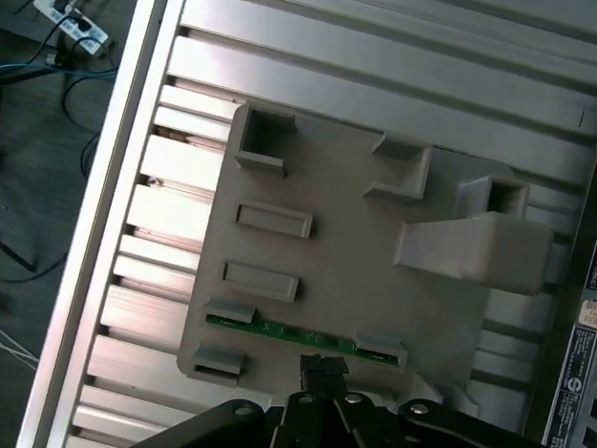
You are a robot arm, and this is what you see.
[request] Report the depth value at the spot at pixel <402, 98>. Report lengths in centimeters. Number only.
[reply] 29.0
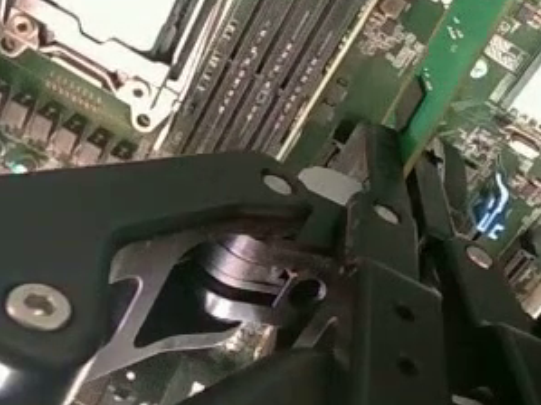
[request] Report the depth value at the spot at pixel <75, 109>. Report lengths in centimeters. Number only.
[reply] 28.3
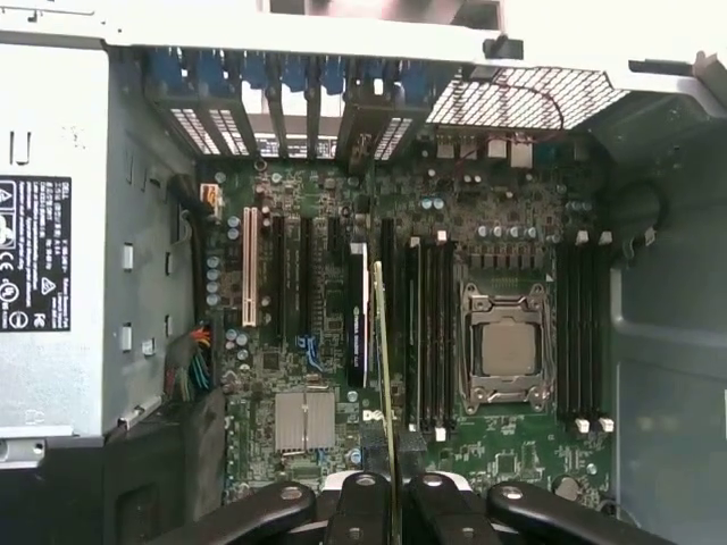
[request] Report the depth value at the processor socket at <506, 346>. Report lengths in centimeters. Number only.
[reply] 35.2
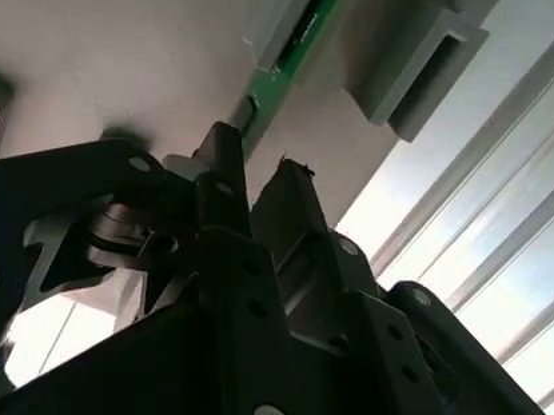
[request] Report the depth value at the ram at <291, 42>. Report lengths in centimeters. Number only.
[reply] 14.1
